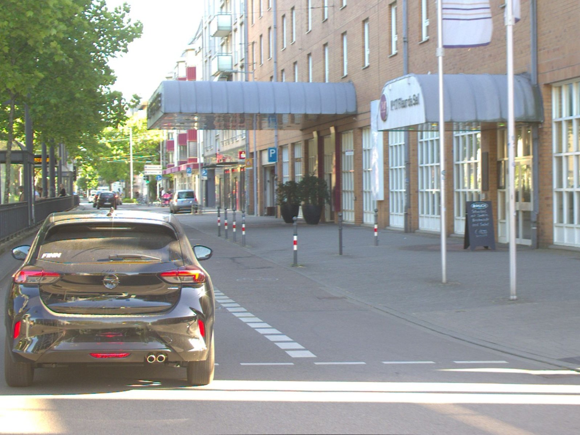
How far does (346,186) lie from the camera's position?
51.5 metres

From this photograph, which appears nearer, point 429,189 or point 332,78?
point 429,189

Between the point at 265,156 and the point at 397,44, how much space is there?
3588cm

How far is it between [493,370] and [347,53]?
40.9m

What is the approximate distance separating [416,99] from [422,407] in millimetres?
20959

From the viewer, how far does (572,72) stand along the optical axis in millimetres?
27319

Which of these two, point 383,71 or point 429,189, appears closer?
point 429,189

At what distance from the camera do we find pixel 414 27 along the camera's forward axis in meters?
40.4

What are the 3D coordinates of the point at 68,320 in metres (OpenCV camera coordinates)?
(-1.64, 0.76, 9.23)

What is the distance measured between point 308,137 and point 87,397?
5212 cm

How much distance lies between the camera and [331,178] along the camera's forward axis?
51825 millimetres

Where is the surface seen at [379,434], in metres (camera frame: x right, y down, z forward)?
(0.60, 1.44, 8.28)

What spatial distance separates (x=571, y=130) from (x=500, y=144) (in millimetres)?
4001

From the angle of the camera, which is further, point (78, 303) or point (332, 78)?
point (332, 78)

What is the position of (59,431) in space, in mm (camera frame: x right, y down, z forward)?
(-1517, 1404, 8221)

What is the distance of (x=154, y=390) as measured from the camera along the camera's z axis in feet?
32.4

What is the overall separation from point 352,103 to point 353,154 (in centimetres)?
432

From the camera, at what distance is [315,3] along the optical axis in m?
58.8

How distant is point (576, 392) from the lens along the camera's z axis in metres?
10.2

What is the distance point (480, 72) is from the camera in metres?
33.8

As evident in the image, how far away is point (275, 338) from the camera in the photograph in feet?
44.5

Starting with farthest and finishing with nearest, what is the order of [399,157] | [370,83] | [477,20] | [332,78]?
[332,78]
[370,83]
[399,157]
[477,20]

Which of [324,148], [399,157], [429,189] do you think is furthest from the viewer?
[324,148]
